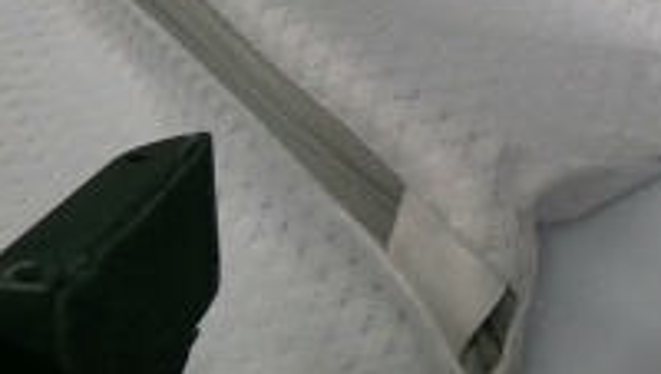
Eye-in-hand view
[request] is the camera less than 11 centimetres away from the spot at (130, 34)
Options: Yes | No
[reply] No
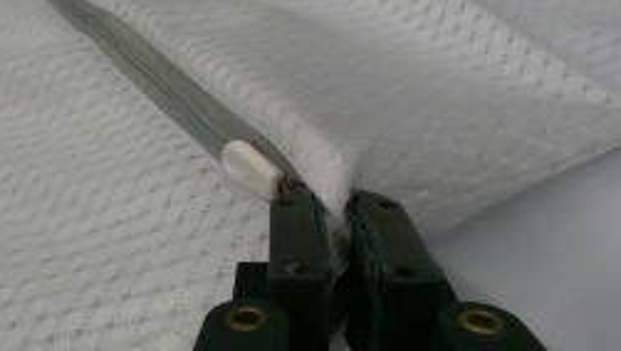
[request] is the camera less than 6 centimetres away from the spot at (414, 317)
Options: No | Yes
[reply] No
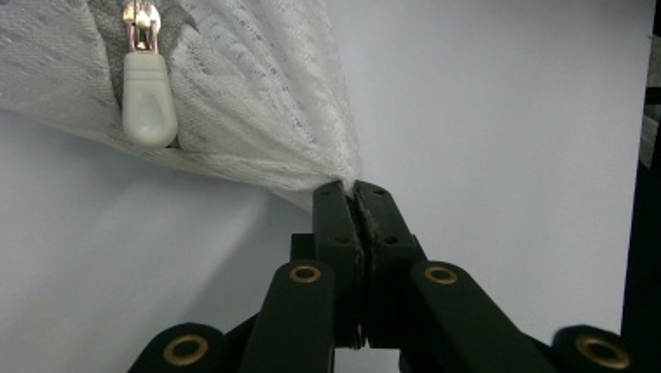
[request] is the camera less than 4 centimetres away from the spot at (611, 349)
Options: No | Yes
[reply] No
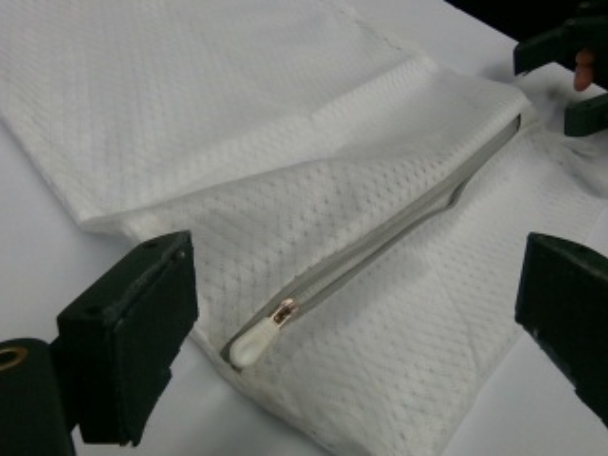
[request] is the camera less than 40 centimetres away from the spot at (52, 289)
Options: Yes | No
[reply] Yes
